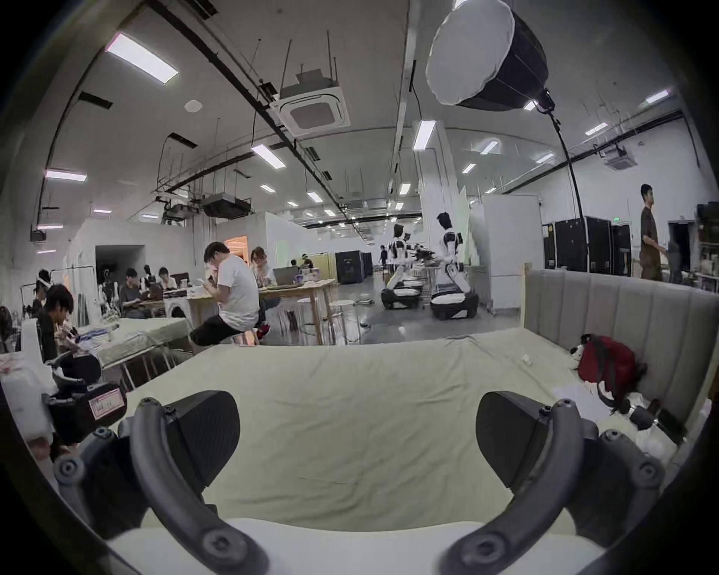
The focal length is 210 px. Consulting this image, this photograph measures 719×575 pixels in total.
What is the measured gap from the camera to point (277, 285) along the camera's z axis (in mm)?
2267

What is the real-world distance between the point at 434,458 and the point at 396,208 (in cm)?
847.9

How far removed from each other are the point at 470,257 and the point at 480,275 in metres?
0.345

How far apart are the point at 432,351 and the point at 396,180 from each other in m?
7.716

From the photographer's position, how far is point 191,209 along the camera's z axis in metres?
5.554

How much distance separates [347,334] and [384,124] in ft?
19.463

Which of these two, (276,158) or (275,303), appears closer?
(275,303)

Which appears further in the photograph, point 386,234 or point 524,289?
point 386,234

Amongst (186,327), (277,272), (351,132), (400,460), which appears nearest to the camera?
(400,460)

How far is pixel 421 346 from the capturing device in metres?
1.038

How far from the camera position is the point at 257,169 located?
6.502 metres

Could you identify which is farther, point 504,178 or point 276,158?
point 504,178

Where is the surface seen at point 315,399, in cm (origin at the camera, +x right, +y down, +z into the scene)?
(-15.0, 38.4, 65.9)

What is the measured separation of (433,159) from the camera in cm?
524.6

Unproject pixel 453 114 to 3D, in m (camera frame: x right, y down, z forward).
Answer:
(2.652, -4.859, 4.325)

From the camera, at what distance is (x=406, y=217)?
25.275 feet

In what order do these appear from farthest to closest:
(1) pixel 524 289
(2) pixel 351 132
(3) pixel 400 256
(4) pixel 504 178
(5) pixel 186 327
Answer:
(4) pixel 504 178 → (2) pixel 351 132 → (3) pixel 400 256 → (5) pixel 186 327 → (1) pixel 524 289

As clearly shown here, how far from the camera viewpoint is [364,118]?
4.750 m

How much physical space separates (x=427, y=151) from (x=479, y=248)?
3954 millimetres

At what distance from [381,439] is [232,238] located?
806.0 cm

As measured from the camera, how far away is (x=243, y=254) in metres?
6.838

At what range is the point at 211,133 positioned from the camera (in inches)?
150.68

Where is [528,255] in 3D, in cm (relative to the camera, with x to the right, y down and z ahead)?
(253.2, -48.3, 253.8)
